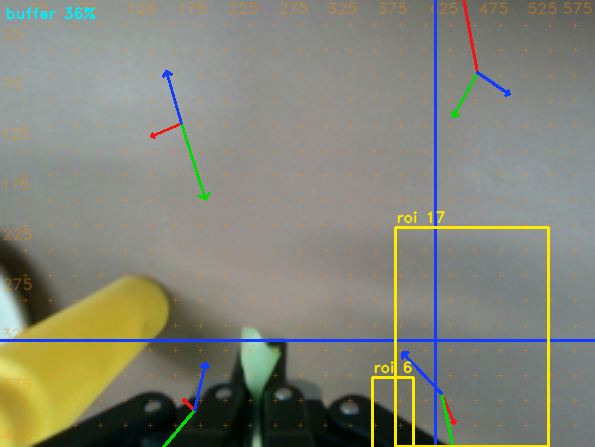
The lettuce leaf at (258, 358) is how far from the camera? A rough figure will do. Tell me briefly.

141 mm from the camera.

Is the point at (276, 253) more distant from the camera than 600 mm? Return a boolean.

false

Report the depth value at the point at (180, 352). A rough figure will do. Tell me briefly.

Estimated at 276 mm.

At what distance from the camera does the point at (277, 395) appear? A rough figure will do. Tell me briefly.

Roughly 117 mm from the viewpoint.

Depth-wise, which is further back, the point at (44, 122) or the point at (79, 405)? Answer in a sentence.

The point at (44, 122) is further away.

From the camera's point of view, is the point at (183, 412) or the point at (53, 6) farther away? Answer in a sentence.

The point at (53, 6) sits farther back.

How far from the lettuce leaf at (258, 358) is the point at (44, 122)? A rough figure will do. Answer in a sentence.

It's about 225 mm.

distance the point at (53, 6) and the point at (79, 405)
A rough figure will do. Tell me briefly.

About 239 mm.

